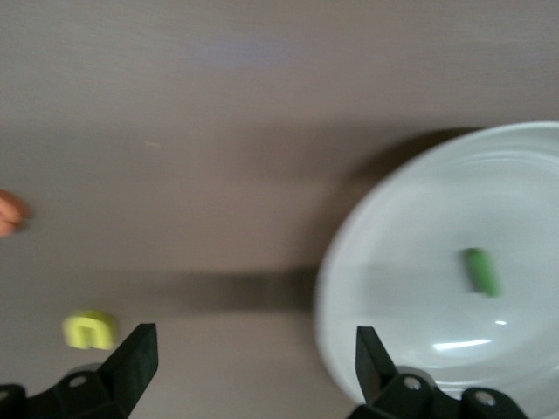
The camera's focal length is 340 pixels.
Where along the depth axis is the beige plate at (418, 218), counting from the camera? Round it. Write numbers in words.
Answer: Nineteen centimetres.
From the camera, how far is the spot at (389, 237)? Round it. Write numbers in words.
Answer: Nineteen centimetres.
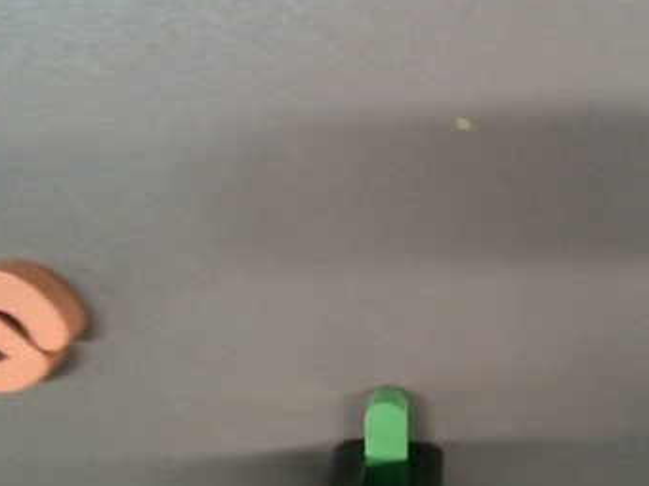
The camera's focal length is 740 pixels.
Where along the depth axis is the spot at (29, 273), counting from the camera? Round it. Write numbers in words.
Answer: Sixteen centimetres.
From the camera, how far is the spot at (62, 425)? Round it. Write numbers in words.
Answer: Seventeen centimetres.
